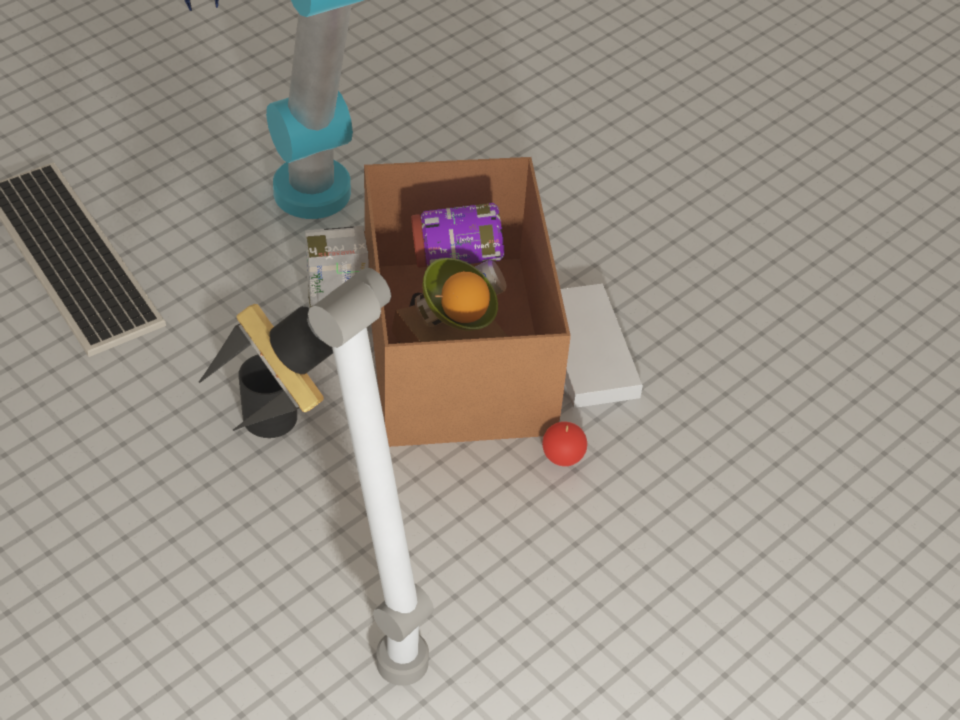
For point (x=952, y=134) versus the jar seen at (x=458, y=234), the deeper object is point (x=952, y=134).
Seen from the camera, the box seen at (x=597, y=350) lies at a depth of 2.48 meters.
The keyboard seen at (x=75, y=261) appears at a camera distance of 2.58 meters.
Along the camera's viewing axis, point (x=417, y=437) is 2.37 meters out.
From the look of it, point (x=290, y=630) is 2.16 meters from the camera.
Comparing how far point (x=415, y=596) and point (x=304, y=189) are from the camera, the nearer is point (x=415, y=596).
Point (x=958, y=451) has a depth from the camera of 2.42 meters.
